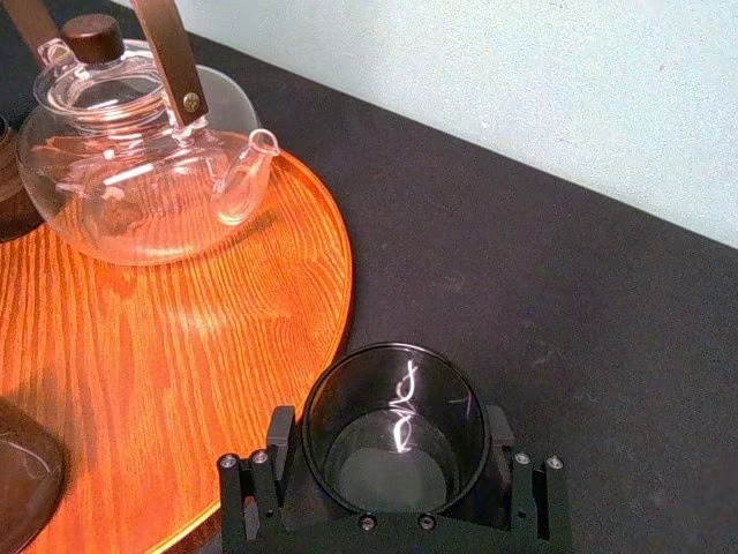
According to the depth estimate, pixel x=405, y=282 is 27 cm from the camera.
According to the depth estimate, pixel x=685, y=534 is 18 cm from the camera.
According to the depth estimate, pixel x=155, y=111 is 23 cm from the camera.
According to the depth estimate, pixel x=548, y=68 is 30 cm from the camera.
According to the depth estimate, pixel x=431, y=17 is 33 cm from the camera.
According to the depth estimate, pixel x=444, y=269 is 28 cm from the camera.
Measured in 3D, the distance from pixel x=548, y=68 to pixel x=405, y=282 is 18 cm.
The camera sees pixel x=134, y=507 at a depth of 19 cm.
